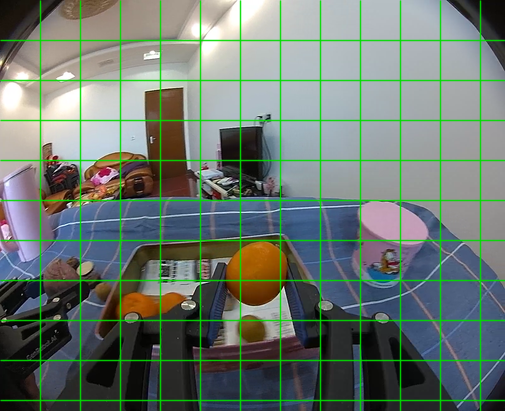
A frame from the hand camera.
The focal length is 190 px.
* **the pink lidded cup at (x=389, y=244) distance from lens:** 17.5 cm
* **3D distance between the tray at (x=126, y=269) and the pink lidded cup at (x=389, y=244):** 29.7 cm
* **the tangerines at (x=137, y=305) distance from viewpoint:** 14.9 cm
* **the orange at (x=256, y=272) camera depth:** 10.1 cm
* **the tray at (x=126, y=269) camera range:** 18.3 cm
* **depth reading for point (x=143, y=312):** 14.6 cm
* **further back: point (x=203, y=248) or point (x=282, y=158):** Point (x=282, y=158)
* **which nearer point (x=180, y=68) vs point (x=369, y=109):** Point (x=369, y=109)
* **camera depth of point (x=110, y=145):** 302.8 cm
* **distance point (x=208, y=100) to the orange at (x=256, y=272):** 309.6 cm
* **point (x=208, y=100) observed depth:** 250.9 cm
